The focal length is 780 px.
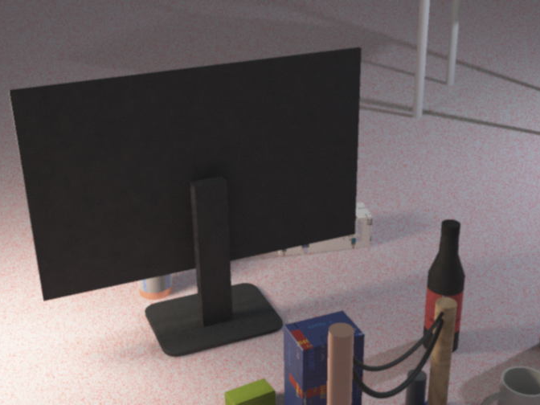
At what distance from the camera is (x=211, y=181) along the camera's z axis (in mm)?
1286

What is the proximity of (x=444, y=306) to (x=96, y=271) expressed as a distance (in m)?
0.575

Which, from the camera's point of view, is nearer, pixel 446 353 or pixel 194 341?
pixel 446 353

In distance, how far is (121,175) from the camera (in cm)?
123.7

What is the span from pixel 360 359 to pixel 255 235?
0.364m

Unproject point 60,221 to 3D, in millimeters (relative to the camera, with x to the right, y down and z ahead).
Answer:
(-327, 30, 1227)

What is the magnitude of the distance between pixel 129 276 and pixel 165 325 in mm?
129

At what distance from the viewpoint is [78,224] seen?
124.1cm

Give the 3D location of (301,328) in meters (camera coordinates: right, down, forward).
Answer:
(0.044, 0.175, 1.088)

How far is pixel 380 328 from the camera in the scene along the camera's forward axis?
1385 millimetres

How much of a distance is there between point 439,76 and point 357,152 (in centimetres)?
152.2

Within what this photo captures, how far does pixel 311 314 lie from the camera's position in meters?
1.428

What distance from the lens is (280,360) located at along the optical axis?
4.283ft

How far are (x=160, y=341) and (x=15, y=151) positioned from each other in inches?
42.28

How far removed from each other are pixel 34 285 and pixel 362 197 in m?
0.785

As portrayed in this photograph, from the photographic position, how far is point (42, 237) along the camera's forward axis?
122.7 cm

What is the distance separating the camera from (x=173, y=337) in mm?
1352

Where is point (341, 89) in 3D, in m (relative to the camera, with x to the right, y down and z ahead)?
(0.122, -0.192, 1.331)

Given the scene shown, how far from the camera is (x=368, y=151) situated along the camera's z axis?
2154 mm
